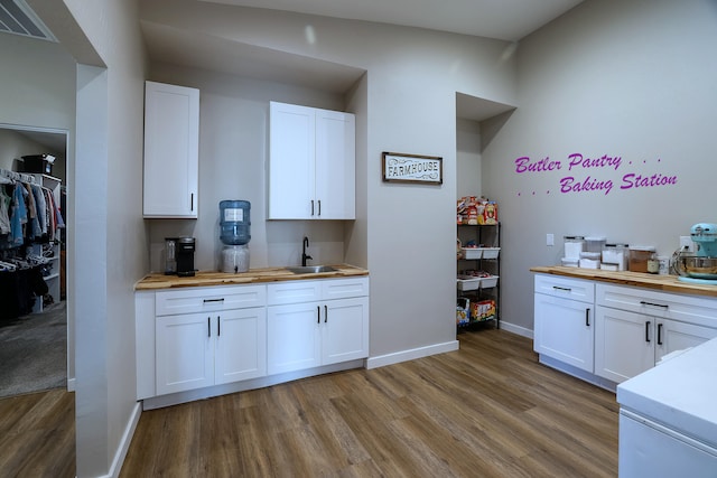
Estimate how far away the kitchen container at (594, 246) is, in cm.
312.1
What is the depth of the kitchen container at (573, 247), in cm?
316.2
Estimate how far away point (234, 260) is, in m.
2.783
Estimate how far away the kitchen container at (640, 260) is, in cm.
271.9
